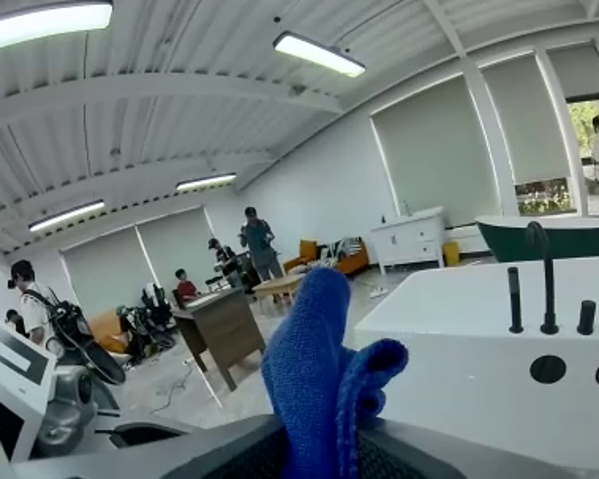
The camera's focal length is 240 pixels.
The z-distance from the camera to the spot at <220, 163> is 14 ft.
Checking the spot at <313, 165> against the spot at <299, 445>, the farther from the camera turns out to be the spot at <313, 165>.
Looking through the camera, the spot at <149, 239> is about 15 ft away.
Seen from the camera, the spot at <245, 94> lies at a depth of 8 ft.
